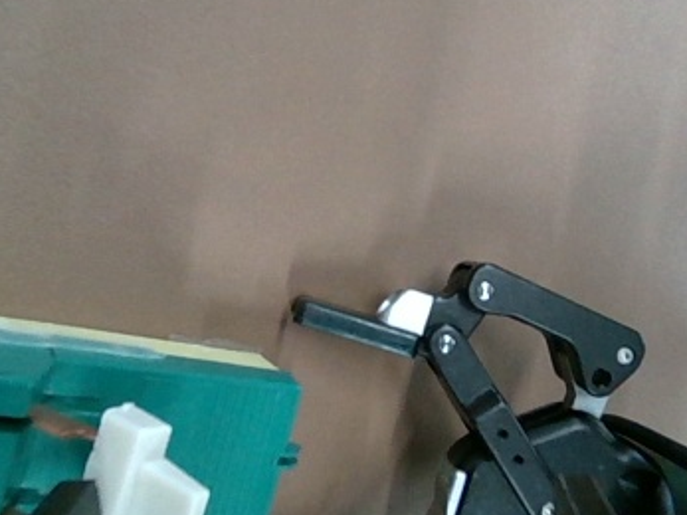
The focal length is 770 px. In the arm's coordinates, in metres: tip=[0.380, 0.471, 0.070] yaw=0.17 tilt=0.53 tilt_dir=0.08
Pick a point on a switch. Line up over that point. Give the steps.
Switch: at (2, 409)
Spot straight below the gripper: (253, 416)
Offset right in the image ≈ -0.060 m
Offset up in the image ≈ 0.022 m
Image right, in the arm's axes = (cos(yaw), sin(yaw)) = (cos(0.17), sin(0.17)) = (0.986, 0.169)
Image up, in the arm's axes = (-sin(yaw), cos(yaw)) = (-0.169, 0.986)
Move = offset right × image right + offset up × image up = -0.060 × (0.986, 0.169) + 0.022 × (-0.169, 0.986) = (-0.063, 0.012) m
New position = tip + move = (0.380, 0.471) + (-0.063, 0.012) = (0.317, 0.483) m
Distance to move = √((-0.063)² + 0.012²) = 0.064 m
Lined up before moving (within 0.02 m)? 0.064 ≥ 0.02, so no
